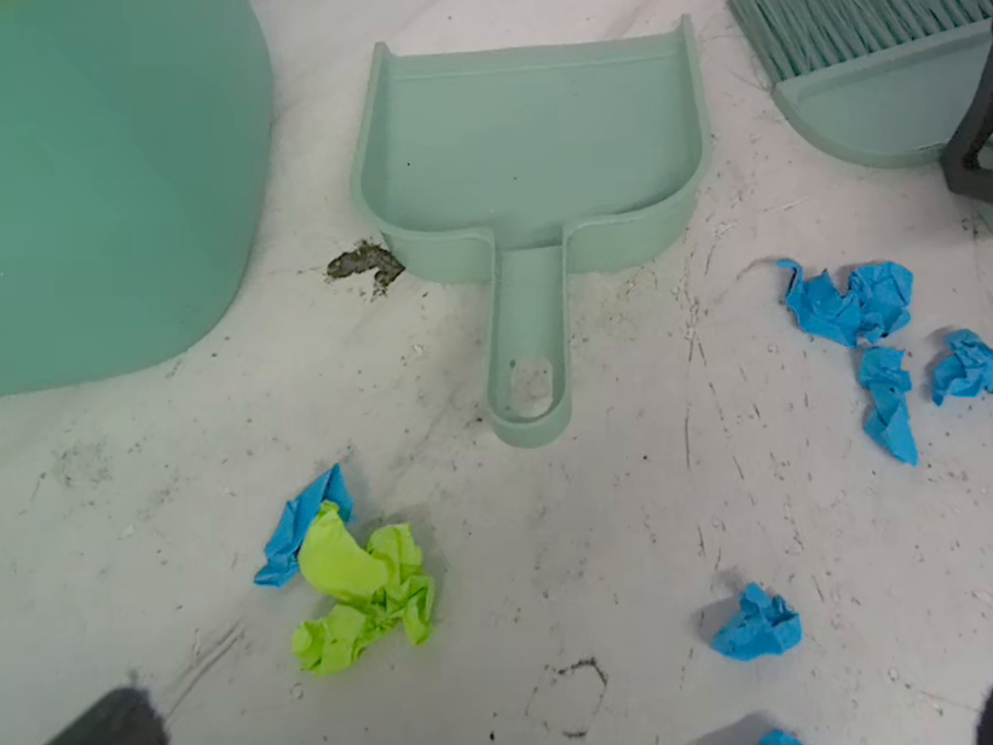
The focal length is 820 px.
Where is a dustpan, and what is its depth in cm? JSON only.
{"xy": [527, 157], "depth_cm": 35.0}
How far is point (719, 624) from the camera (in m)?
0.25
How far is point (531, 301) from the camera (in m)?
0.28
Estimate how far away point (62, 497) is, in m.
0.29
